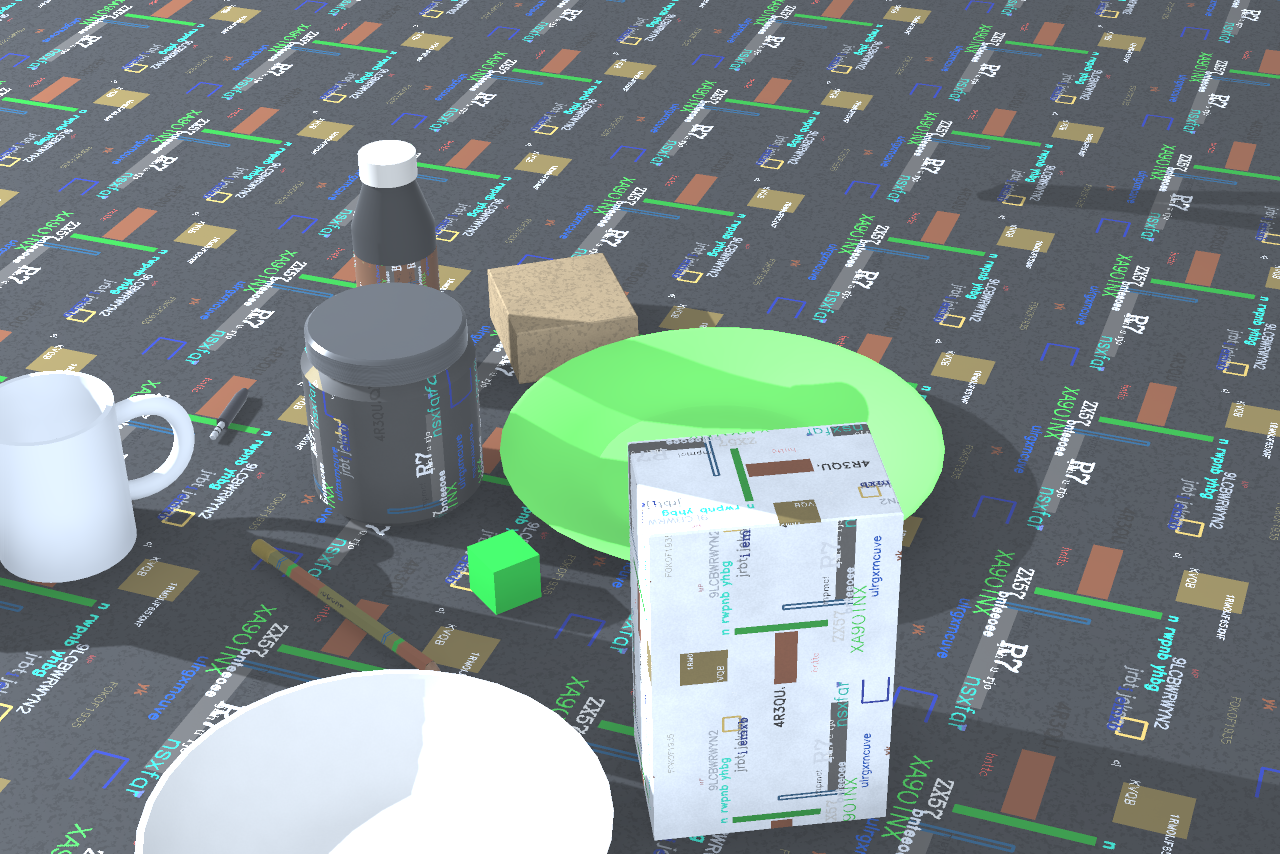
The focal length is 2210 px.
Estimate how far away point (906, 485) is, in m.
1.083
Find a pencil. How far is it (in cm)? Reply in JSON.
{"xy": [343, 606], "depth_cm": 102.6}
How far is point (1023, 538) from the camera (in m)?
1.075
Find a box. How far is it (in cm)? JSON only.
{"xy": [763, 627], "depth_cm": 84.9}
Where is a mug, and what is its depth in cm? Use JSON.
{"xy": [74, 474], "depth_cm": 103.0}
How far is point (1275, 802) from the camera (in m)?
0.916
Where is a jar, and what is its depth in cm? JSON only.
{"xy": [392, 404], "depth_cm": 104.6}
